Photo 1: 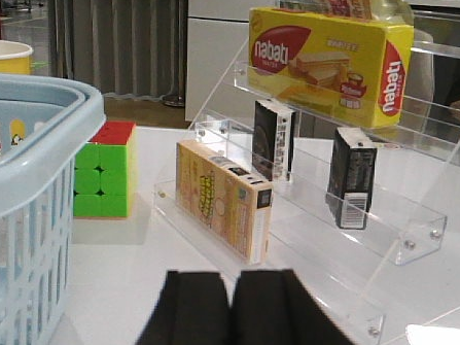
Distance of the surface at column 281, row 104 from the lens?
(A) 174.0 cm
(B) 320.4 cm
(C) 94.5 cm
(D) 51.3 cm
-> D
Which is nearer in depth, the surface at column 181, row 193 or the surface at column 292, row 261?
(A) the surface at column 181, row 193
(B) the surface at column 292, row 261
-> B
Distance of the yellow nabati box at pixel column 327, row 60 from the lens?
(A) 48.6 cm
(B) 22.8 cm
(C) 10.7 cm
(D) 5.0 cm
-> A
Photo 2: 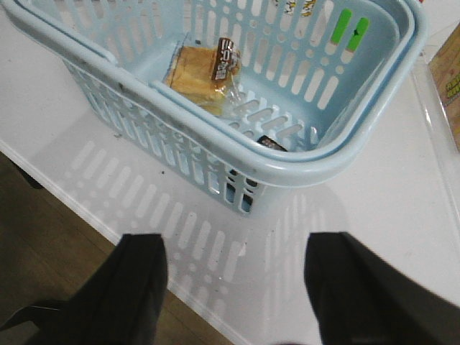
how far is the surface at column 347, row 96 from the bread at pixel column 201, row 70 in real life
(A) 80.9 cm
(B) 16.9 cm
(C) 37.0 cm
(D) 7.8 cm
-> B
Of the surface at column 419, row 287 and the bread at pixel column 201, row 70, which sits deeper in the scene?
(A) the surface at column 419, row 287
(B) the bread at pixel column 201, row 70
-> B
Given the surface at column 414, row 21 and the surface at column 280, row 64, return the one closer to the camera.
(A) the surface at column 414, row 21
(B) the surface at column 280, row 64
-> A
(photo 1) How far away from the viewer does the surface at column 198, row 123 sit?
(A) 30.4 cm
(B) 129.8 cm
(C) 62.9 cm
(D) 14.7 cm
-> C
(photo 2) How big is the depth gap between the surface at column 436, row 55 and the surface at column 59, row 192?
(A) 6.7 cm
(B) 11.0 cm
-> B
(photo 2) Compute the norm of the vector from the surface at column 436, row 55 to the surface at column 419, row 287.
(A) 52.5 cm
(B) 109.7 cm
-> A
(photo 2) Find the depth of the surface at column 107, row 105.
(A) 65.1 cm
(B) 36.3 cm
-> B
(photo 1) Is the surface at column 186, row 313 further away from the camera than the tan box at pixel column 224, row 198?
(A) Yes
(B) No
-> B
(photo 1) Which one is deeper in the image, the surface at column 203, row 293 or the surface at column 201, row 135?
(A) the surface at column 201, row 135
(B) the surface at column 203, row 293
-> A
